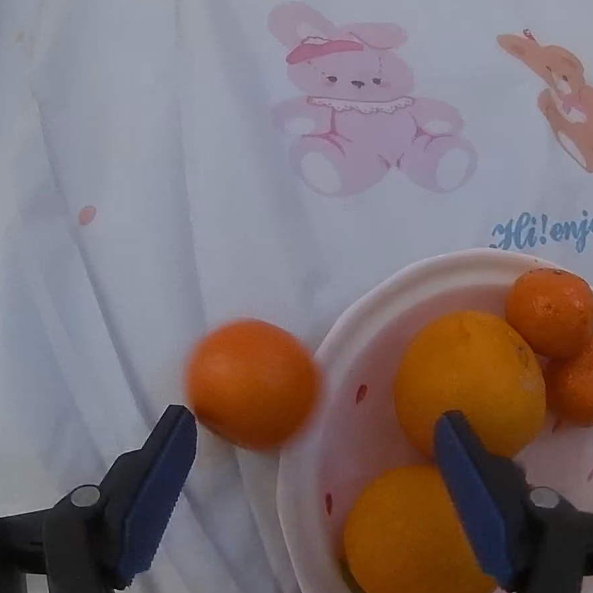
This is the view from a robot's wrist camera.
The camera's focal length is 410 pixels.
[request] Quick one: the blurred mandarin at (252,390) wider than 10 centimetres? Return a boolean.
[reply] false
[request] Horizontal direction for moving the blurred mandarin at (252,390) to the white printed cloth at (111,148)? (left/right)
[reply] left
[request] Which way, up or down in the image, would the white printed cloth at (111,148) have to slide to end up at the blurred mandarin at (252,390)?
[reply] down
